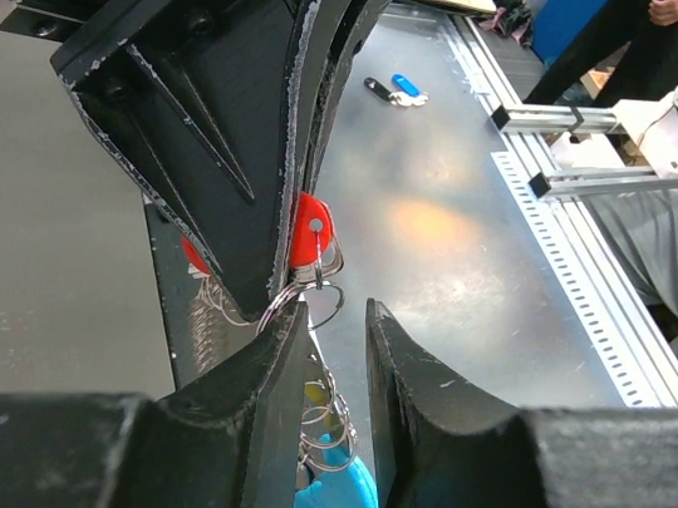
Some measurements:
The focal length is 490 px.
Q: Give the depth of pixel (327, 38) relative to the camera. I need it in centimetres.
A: ~11.1 centimetres
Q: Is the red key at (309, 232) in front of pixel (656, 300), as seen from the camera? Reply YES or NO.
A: YES
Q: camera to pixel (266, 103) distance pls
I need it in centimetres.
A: ~12.3 centimetres
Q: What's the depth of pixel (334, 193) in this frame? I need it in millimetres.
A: ~550 millimetres
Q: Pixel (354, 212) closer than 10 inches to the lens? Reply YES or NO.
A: NO
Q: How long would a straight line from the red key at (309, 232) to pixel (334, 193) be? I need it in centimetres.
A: ~41.3 centimetres
